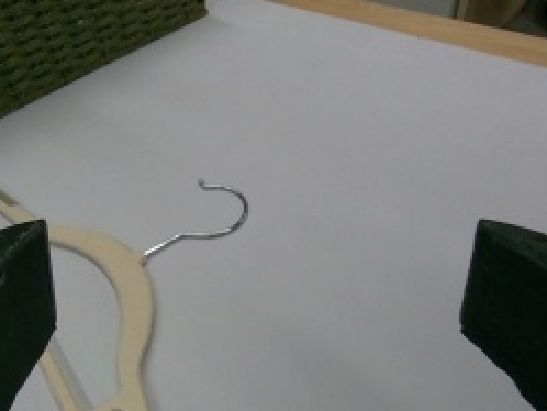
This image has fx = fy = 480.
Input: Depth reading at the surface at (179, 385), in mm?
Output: 221
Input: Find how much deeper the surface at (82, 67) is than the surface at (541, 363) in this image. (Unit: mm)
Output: 357
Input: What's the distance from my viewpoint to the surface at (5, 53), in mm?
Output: 379
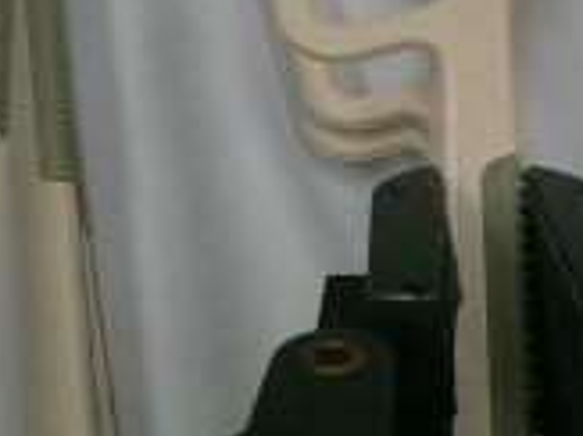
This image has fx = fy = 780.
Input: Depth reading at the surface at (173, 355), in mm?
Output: 150
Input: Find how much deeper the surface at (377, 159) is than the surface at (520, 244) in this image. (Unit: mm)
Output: 70
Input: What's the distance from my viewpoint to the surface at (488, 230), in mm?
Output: 86
